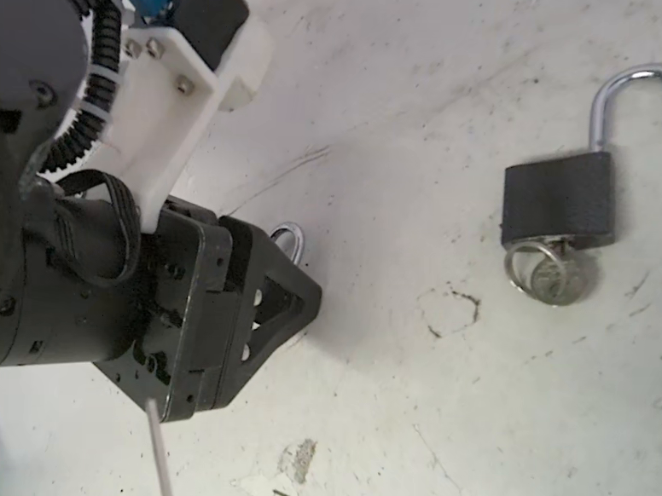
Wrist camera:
If you measured straight from the table at 618,475 to the ringed key at 550,279 with a ruler, what would you get? No need to be exact. Say it as you would aloud.
Answer: six centimetres
How far off is the table at 618,475 from whoever took this picture? No need to be exact. Say it as you would aloud.
Answer: nineteen centimetres
Find the depth of the ringed key at 550,279. No need to be exact. Say it as you would aloud.
Answer: twenty-two centimetres
What's the distance to the matching open padlock at 560,200 from the camera position? No need to be exact. Say it as you would aloud.
Answer: twenty-two centimetres
Which is farther from the spot the photo was taken from, the spot at pixel 568,37 or the spot at pixel 342,59?
Answer: the spot at pixel 342,59
